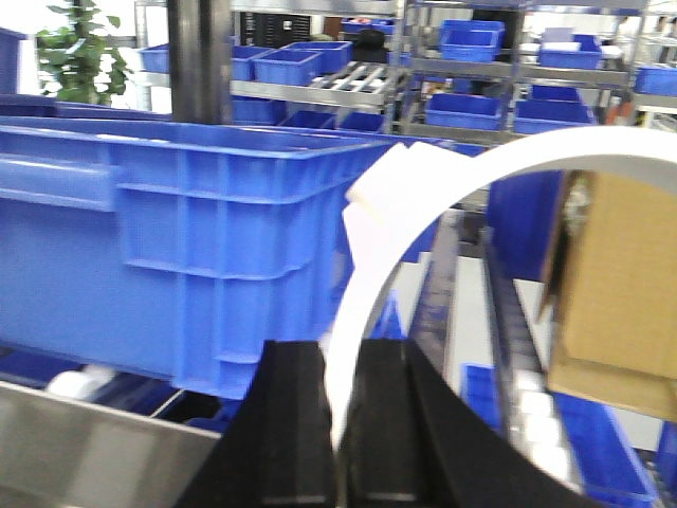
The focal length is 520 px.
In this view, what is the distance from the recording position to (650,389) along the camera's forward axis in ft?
1.29

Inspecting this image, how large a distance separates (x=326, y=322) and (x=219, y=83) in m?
0.69

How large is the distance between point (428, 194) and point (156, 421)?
0.25 metres

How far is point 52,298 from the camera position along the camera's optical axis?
1.240 feet

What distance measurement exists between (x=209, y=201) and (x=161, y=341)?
110mm

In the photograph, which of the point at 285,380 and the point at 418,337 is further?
the point at 418,337

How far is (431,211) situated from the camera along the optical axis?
0.334 ft

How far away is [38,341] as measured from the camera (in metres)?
0.39

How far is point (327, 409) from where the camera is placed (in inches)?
3.51

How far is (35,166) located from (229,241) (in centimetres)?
13.1

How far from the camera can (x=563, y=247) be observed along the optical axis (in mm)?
417

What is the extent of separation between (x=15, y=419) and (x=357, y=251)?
30.1cm

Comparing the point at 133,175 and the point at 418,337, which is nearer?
the point at 133,175

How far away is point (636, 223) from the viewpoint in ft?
1.22

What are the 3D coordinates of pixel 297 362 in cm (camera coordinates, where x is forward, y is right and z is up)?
(10.0, -0.7, -2.5)

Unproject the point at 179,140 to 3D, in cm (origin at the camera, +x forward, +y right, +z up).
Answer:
(74.3, -21.8, 12.6)

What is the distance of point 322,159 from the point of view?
0.38 m

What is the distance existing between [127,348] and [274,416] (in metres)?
0.32

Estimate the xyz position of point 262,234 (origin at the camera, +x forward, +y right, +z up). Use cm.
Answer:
(32.9, -4.5, -0.3)

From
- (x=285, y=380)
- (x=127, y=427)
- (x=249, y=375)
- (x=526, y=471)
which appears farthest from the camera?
(x=249, y=375)

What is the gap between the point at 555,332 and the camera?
1.361 feet

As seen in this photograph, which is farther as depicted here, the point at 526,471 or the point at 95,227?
the point at 95,227

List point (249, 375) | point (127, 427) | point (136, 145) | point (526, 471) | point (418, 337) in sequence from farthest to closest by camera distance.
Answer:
point (418, 337) → point (249, 375) → point (136, 145) → point (127, 427) → point (526, 471)
